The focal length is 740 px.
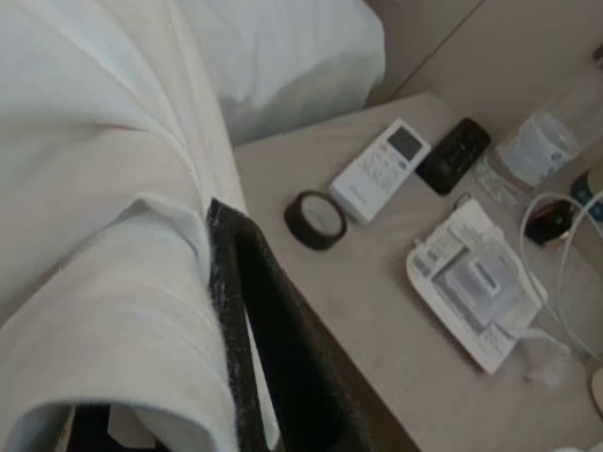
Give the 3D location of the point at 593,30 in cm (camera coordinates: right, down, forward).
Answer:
(33.5, -23.1, 99.1)

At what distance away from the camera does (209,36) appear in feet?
2.346

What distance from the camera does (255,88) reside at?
2.514 feet

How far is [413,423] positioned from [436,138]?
0.447 meters

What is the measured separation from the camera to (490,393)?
2.476 ft

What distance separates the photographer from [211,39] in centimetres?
71.7

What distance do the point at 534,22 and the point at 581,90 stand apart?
0.415 feet

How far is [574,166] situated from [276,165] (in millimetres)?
440

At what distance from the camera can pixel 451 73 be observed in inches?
43.26

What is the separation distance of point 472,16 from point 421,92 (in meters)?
0.122

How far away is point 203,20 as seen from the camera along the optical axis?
2.352 feet

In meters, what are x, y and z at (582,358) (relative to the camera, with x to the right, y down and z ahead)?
(0.299, 0.147, 0.897)

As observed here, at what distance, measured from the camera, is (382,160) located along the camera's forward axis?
2.858 ft

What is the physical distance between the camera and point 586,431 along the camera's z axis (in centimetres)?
81.4

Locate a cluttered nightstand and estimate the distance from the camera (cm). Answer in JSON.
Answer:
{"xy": [412, 348], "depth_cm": 72.2}
